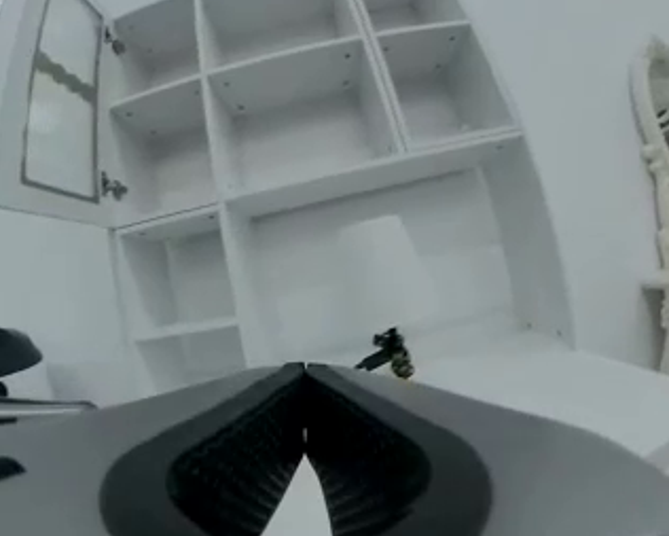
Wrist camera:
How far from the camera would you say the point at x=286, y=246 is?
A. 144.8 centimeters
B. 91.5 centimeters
B. 91.5 centimeters
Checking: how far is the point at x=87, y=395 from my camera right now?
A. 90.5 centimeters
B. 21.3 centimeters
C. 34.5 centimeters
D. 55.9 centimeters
A. 90.5 centimeters
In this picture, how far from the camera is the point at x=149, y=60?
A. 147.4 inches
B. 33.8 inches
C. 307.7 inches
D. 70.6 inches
B. 33.8 inches
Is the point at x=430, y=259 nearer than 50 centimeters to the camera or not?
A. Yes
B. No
B. No
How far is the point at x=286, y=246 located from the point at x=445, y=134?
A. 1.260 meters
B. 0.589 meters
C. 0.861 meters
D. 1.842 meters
B. 0.589 meters
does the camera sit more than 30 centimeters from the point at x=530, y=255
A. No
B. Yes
B. Yes
